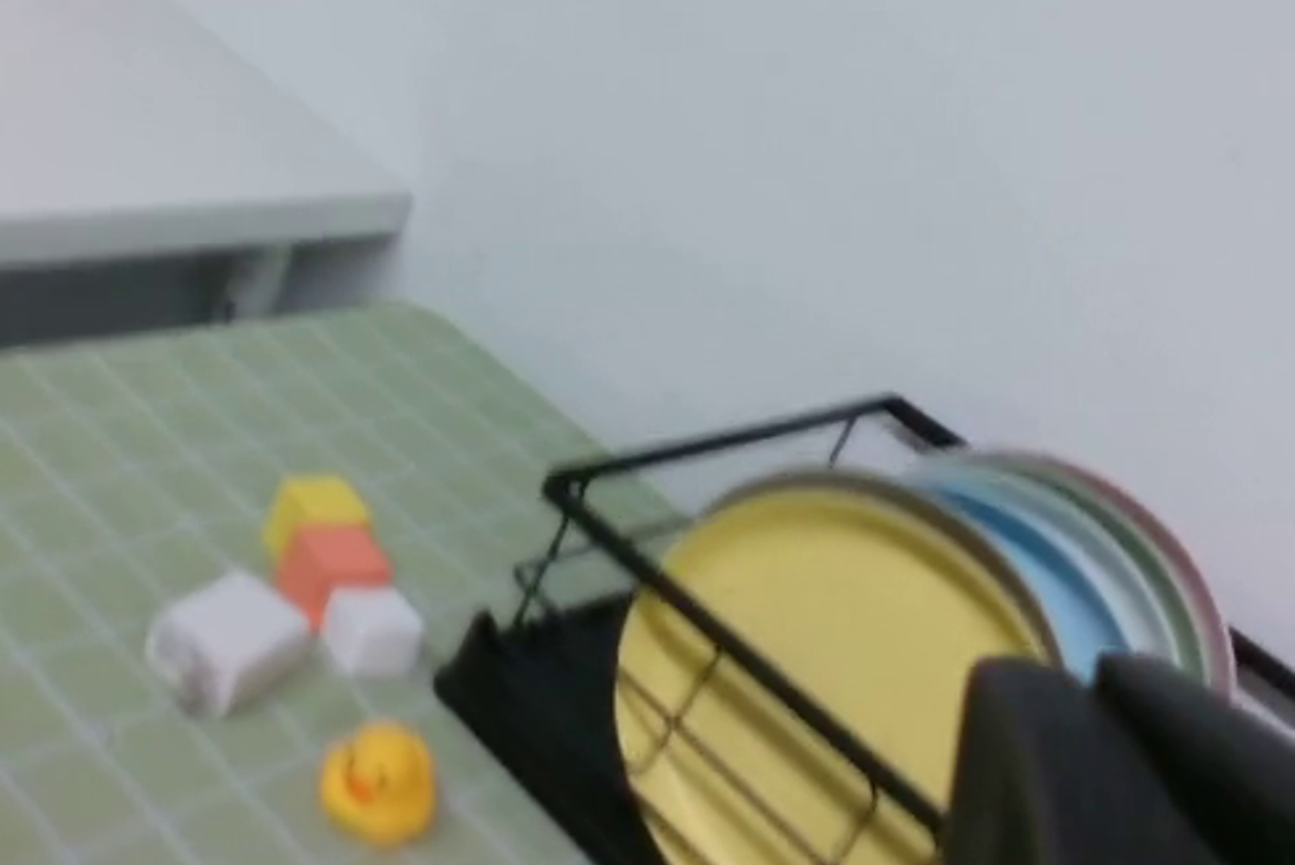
**Determine whether the rubber duck @ (376,776) is narrower than 60 mm.
A: Yes
B: No**
A: Yes

**depth of the plate @ (1145,538)
A: 610 mm
B: 307 mm**
A: 610 mm

**What depth would a depth sensor at the camera report for the rubber duck @ (376,776)?
A: 1569 mm
B: 617 mm
C: 2503 mm
D: 984 mm**
B: 617 mm

**Tell me how far into the scene the rack @ (529,683) sits, measured from the camera.
A: 1305 mm
B: 2460 mm
C: 692 mm**
C: 692 mm

